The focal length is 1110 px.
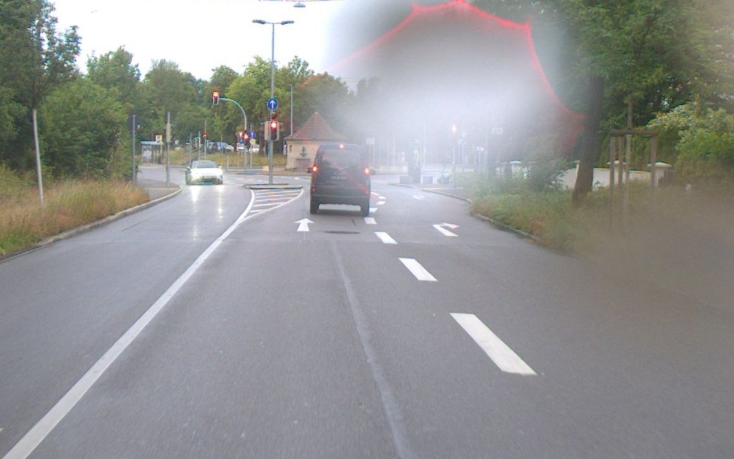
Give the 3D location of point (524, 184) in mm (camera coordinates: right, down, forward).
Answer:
(4132, -1140, 29285)

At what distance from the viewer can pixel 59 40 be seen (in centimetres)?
2200

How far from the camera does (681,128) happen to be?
30967 millimetres

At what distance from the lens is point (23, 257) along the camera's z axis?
16939 mm

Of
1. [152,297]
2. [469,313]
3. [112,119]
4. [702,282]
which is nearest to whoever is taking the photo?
[469,313]

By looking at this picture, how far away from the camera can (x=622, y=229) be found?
20.1 meters

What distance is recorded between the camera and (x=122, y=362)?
26.6 ft

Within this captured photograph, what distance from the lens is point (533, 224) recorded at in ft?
74.7

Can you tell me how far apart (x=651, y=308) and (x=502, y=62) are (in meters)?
41.0

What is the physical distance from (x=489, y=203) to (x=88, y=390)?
69.0 feet

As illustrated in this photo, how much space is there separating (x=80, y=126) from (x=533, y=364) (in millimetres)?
43624

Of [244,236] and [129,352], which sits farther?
[244,236]

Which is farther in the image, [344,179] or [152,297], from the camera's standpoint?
[344,179]

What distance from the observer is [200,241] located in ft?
62.6

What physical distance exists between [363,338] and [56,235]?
41.5 feet

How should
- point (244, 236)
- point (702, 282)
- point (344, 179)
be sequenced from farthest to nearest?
point (344, 179)
point (244, 236)
point (702, 282)

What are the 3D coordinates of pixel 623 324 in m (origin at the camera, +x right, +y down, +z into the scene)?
(2.41, 0.85, 10.59)

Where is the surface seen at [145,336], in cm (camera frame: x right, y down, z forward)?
(-186, 85, 932)

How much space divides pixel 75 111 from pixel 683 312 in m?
41.4

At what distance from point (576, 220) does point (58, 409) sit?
14.9 meters

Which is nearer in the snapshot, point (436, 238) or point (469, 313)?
point (469, 313)

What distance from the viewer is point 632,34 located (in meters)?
21.1

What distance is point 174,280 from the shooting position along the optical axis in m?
13.2
